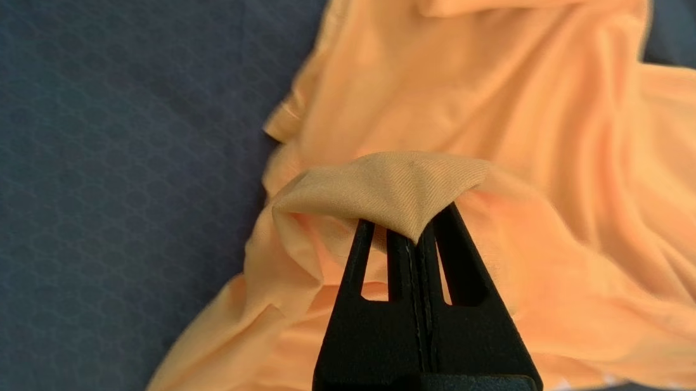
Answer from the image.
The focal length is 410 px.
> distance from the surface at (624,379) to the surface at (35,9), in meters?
0.34 m
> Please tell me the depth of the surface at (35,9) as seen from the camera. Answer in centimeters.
12 cm
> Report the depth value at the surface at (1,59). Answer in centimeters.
12 cm
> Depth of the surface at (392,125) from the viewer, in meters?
0.18 m
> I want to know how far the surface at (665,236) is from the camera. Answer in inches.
10 in
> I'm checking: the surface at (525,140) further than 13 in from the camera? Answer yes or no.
No
